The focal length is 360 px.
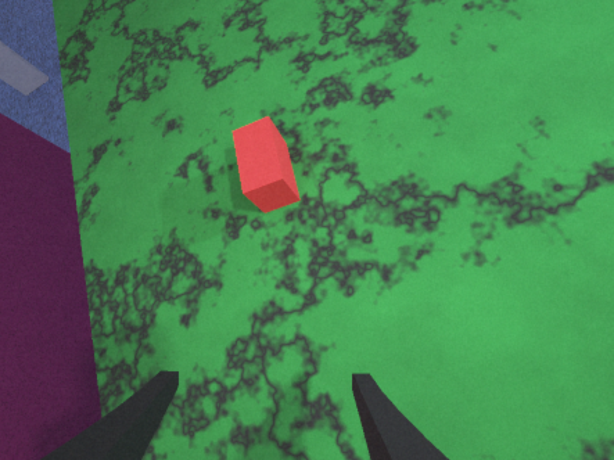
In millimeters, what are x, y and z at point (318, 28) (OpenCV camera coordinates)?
(10, -186, 325)

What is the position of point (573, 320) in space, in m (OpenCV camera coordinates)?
(0.141, 0.048, 0.200)

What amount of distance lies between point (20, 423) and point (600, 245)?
27.32 inches

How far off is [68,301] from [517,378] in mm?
744

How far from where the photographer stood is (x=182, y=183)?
314 mm

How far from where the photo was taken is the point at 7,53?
6.412ft

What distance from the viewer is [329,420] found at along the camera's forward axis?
218 mm

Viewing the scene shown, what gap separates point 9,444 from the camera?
0.47 meters

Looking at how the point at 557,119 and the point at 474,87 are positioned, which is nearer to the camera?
the point at 557,119

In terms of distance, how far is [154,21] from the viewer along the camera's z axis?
409 millimetres

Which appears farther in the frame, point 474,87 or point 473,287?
point 474,87

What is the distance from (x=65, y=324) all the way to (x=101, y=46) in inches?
19.46

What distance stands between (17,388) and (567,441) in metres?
0.66

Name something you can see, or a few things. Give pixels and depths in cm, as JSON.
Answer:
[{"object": "block", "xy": [265, 165], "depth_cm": 24.6}]

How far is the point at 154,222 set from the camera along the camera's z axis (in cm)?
30.9

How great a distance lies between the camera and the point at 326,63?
0.31m

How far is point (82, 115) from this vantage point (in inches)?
15.45
